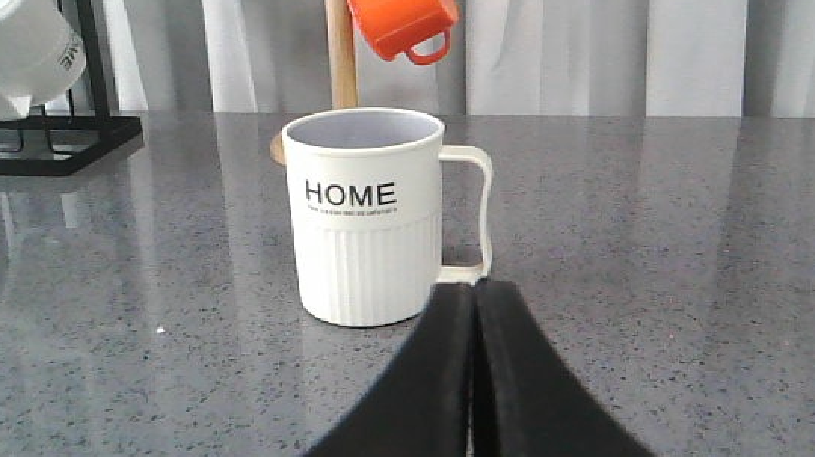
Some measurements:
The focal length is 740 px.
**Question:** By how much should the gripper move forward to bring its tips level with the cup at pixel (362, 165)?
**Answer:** 22.5 cm in the pointing direction.

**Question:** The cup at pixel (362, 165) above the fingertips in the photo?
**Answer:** Yes.

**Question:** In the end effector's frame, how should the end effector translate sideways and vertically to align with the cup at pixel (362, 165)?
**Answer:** Move the gripper 5.5 cm left and 5.5 cm down.

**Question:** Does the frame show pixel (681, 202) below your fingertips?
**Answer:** No.

